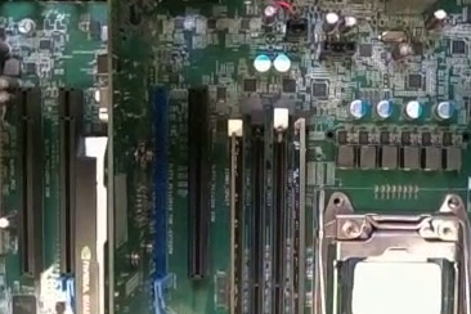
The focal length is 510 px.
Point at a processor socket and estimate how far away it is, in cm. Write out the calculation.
Pixel: (393, 292)
Opposite edges: (315, 286), (470, 286)
Size in pixels = 470 − 315 = 155 px
Physical size ≈ 7.5 cm
Distance from the camera = focal length × physical size ÷ size in pixels = 510 × 7.5 ÷ 155 = 24.7 cm
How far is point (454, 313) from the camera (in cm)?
24.4
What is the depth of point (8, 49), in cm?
24.2
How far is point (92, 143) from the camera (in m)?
0.180
